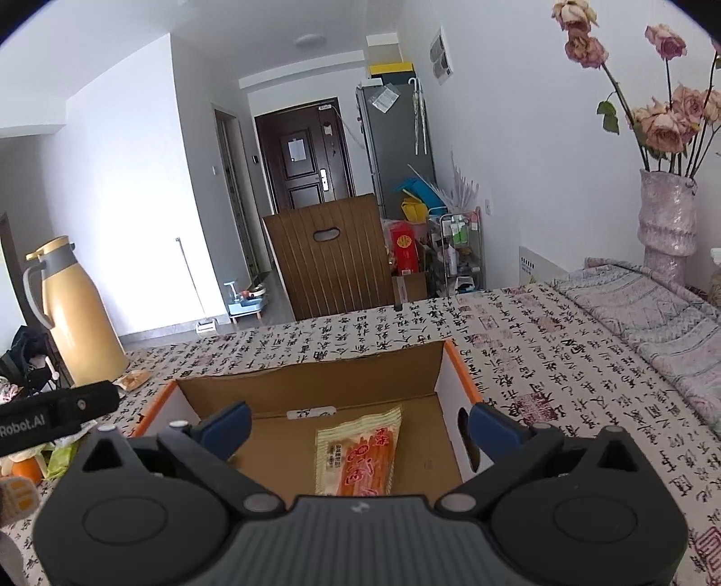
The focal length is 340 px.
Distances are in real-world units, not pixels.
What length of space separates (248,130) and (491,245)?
3.585m

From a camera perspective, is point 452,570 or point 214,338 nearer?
point 452,570

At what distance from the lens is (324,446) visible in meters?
0.322

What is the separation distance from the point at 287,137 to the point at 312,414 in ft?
15.173

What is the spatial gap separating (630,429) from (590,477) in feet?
0.982

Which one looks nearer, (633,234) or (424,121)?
(633,234)

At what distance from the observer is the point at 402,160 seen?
2.644 meters

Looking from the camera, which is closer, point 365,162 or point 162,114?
point 162,114

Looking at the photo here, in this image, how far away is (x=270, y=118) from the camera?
386.0cm

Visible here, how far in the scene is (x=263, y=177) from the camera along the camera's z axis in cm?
414.6

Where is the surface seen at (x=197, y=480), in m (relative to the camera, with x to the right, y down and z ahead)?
(-0.036, 0.034, 0.062)

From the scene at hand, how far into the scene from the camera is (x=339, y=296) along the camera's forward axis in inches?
45.22

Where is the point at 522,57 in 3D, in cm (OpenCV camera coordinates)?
(59.1, -98.4, 82.7)

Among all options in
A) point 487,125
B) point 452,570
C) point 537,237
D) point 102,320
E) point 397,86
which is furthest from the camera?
point 397,86

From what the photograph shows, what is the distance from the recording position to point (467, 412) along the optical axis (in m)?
0.269

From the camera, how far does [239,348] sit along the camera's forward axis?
56.0 cm

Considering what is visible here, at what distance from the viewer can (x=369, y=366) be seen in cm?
35.0

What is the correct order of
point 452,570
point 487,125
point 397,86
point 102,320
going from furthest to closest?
point 397,86, point 487,125, point 102,320, point 452,570

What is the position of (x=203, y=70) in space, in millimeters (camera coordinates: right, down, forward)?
(-1566, -2526, 2321)

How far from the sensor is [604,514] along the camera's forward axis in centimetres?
4.3

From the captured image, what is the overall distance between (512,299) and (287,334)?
40.8 cm

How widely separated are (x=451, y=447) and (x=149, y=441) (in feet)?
0.901

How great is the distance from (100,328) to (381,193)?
8.654ft
